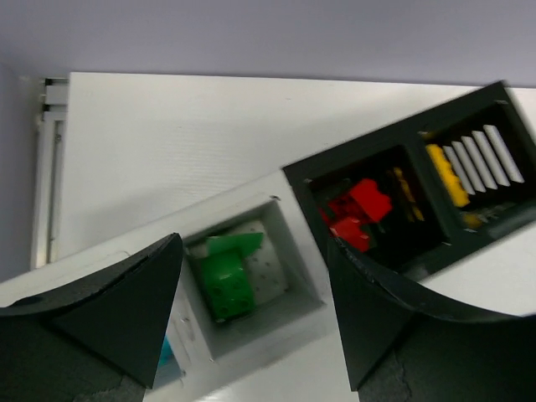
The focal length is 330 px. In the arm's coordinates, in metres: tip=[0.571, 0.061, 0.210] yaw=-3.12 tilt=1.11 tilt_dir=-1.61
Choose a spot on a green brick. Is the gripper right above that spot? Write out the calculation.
Green brick: at (224, 280)
Where the gripper would land: (240, 257)
Error right in the picture ≈ -0.012 m
Error up in the picture ≈ -0.020 m
Picture right, in the arm's axes = (cos(yaw), sin(yaw)) = (cos(-3.12), sin(-3.12)) = (-1.000, -0.022)
Picture up, in the arm's axes = (-sin(yaw), cos(yaw)) = (0.022, -1.000)
Move = error right · picture right + error up · picture up = -0.012 · (-1.000, -0.022) + (-0.020) · (0.022, -1.000) = (0.012, 0.020) m
New position = tip + move = (0.571, 0.061) + (0.012, 0.020) = (0.583, 0.081) m
Length of the move = √(0.012² + 0.020²) = 0.023 m
Lined up (within 0.02 m)? 0.023 ≥ 0.02, so no
